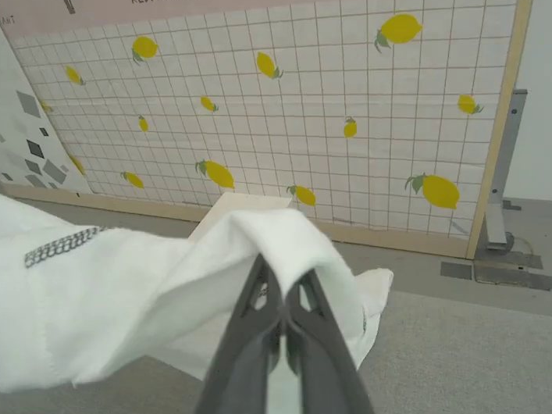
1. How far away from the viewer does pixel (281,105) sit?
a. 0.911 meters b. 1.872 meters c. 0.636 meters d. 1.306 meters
a
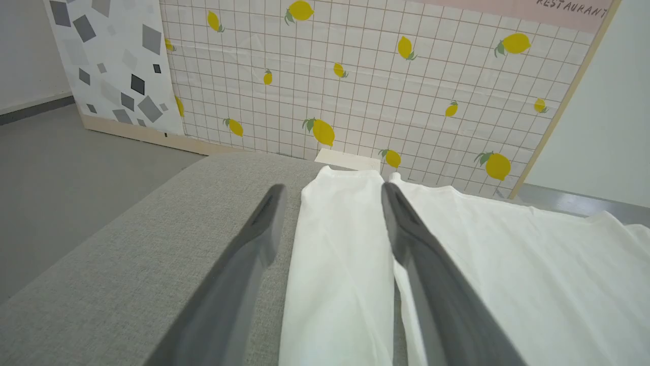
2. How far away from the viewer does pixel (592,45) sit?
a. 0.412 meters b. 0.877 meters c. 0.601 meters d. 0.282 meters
c
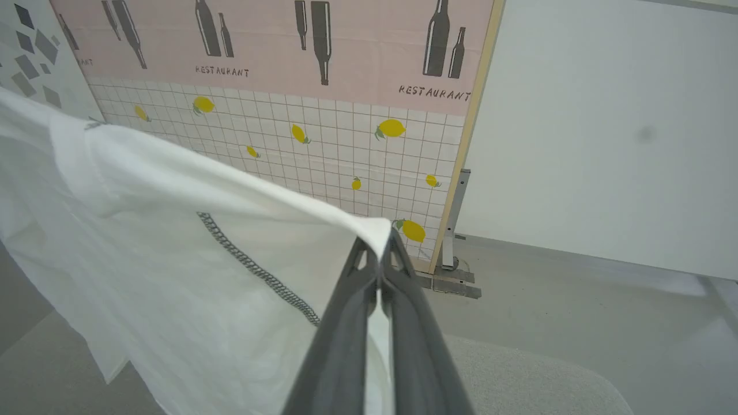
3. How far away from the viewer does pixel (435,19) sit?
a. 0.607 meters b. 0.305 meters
a
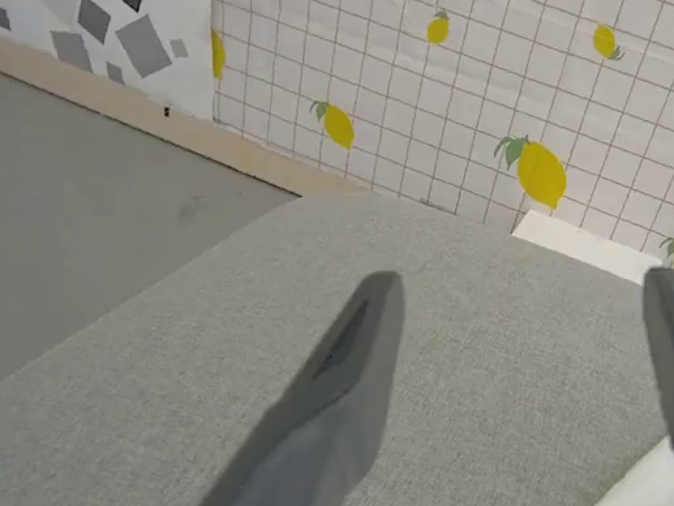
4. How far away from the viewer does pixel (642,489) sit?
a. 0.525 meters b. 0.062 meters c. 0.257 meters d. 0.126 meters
c
